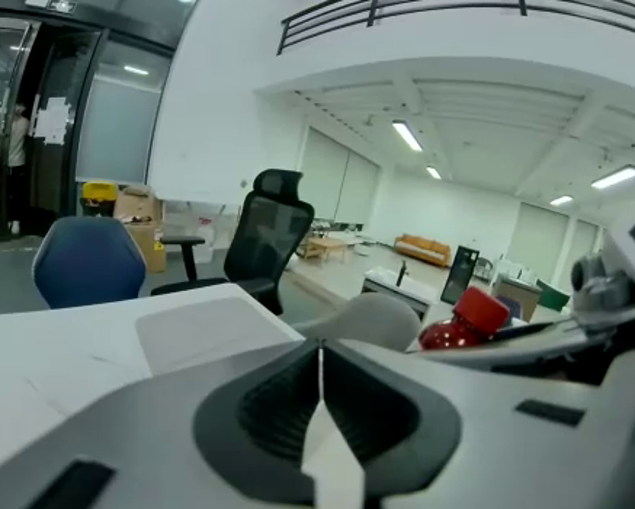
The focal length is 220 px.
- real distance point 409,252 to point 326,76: 5.20 m
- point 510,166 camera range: 3.04 m
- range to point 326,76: 1.85 m
